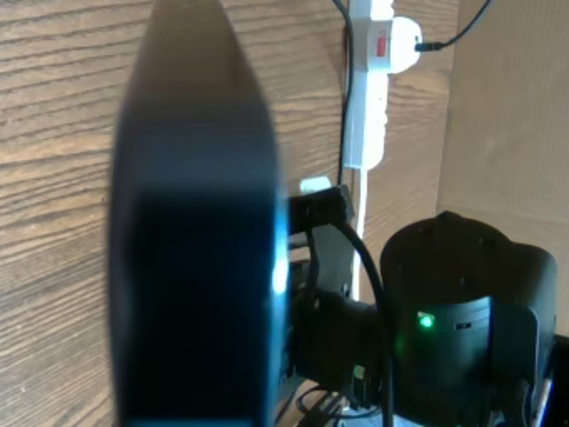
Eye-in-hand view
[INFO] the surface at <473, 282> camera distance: 25 cm
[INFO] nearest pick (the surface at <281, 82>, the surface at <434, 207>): the surface at <281, 82>
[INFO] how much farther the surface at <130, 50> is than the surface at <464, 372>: 5 cm
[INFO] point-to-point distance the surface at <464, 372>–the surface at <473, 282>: 4 cm
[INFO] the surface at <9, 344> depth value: 27 cm
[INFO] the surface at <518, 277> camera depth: 25 cm
